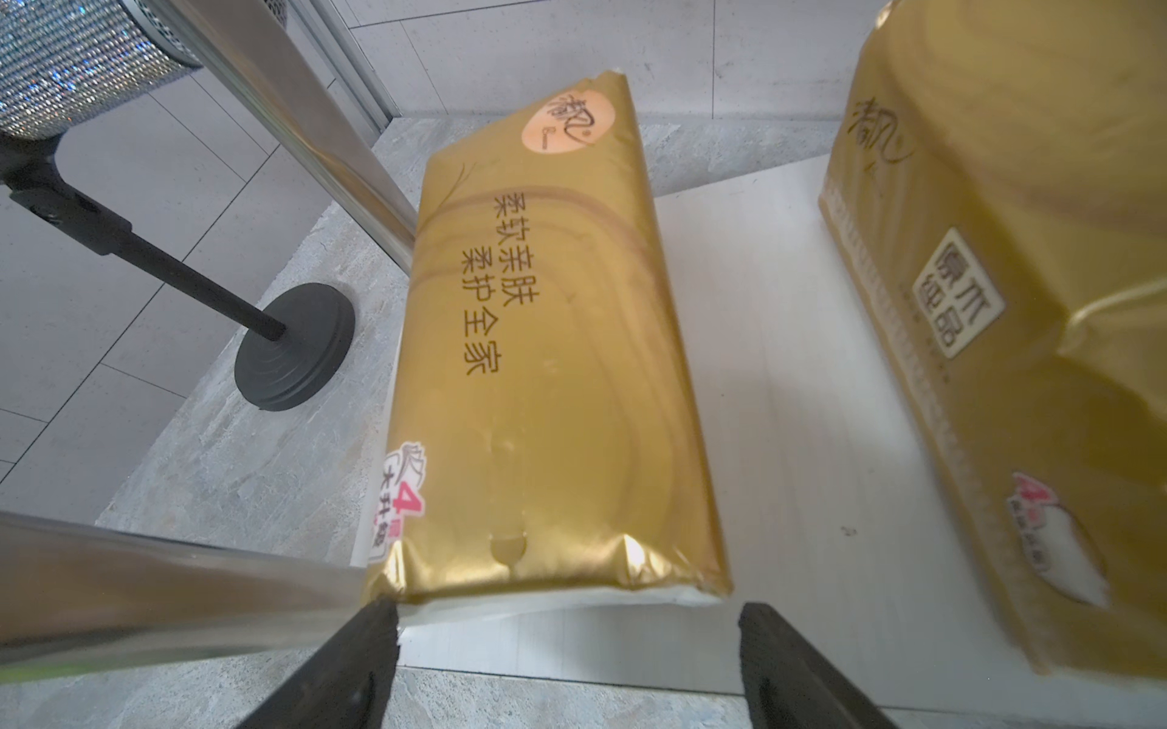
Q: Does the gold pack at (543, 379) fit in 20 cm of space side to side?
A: Yes.
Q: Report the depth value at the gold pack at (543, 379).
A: The depth is 9.9 cm.
